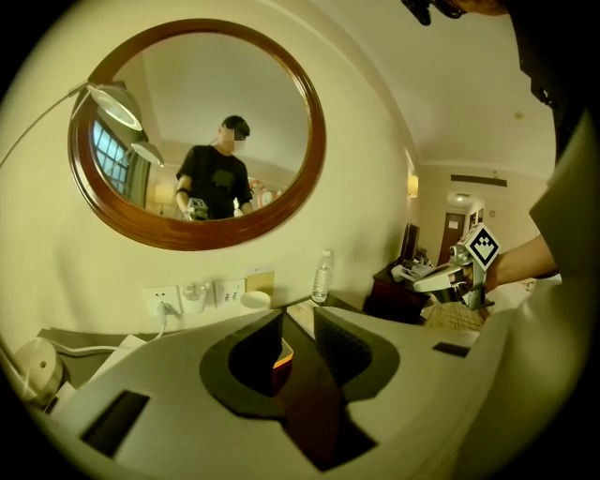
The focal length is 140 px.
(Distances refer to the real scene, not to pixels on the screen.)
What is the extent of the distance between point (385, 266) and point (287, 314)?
1.404 metres

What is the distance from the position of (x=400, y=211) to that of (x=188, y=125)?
203.5 cm

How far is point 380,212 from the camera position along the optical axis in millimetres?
1027

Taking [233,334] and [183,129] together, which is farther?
[183,129]

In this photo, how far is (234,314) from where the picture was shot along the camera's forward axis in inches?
15.77

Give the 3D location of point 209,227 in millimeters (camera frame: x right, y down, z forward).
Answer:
(-207, -25, 308)

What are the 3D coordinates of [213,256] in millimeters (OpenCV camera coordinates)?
(-220, 49, 344)

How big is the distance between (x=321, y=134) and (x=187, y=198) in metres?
0.516

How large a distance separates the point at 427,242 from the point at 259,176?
398.9cm

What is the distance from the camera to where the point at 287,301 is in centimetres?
53.7

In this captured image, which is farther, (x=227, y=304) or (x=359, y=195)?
(x=359, y=195)

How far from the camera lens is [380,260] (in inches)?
47.59

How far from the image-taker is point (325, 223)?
1.989ft

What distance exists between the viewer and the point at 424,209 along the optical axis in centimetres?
270.5

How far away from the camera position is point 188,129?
0.810 feet

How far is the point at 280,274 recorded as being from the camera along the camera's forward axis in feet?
1.624

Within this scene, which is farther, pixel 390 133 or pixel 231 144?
pixel 390 133
